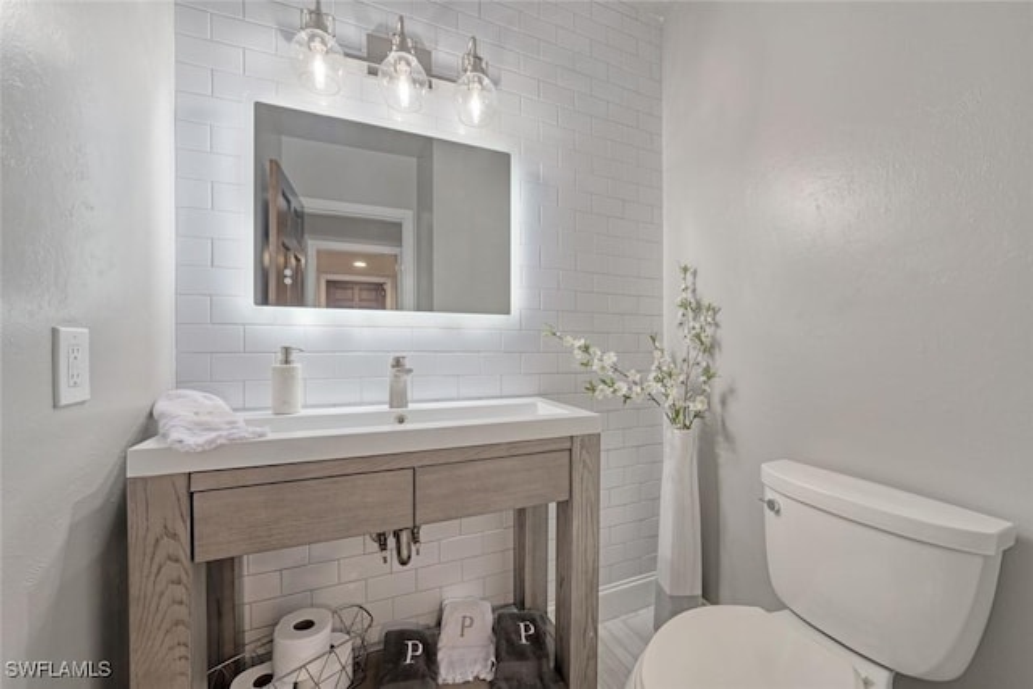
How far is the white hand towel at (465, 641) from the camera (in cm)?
140.4
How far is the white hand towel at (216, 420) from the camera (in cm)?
94.1
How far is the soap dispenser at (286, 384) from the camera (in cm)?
123.2
